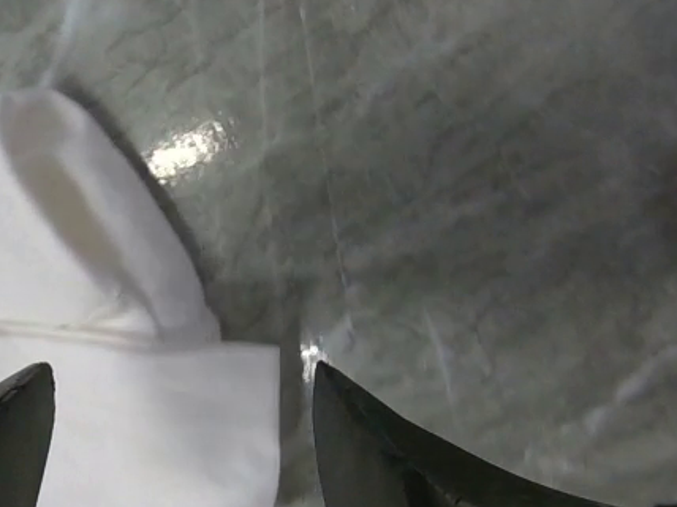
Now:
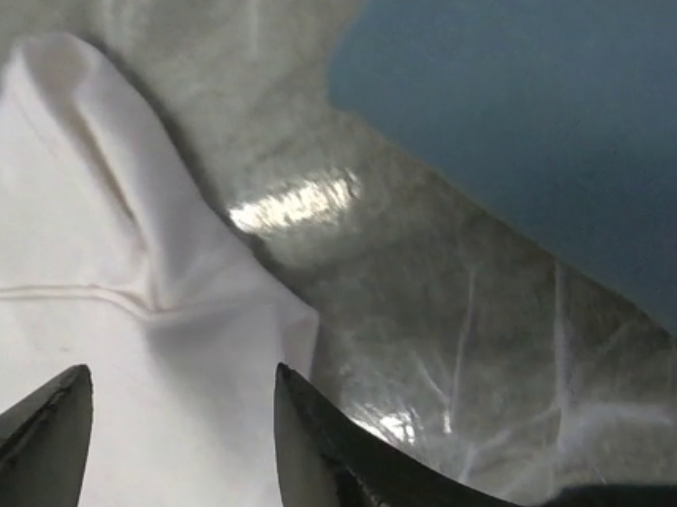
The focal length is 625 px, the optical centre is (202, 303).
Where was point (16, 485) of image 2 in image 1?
on the gripper
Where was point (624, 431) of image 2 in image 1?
out of view
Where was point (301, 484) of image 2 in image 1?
on the gripper
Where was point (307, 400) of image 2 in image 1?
on the gripper
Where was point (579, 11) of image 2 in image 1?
out of view
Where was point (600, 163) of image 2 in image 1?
out of view
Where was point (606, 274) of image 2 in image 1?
out of view
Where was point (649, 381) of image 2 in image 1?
out of view
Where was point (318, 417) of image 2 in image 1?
on the gripper
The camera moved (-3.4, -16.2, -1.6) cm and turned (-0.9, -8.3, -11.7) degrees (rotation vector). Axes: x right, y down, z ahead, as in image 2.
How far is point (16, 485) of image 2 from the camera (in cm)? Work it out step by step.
In image 1: it moves with the camera, so can't triangulate
Depth by eye ~ 9.1 cm
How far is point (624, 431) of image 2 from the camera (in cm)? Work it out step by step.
In image 1: out of view, so can't triangulate
Depth by eye ~ 14.2 cm
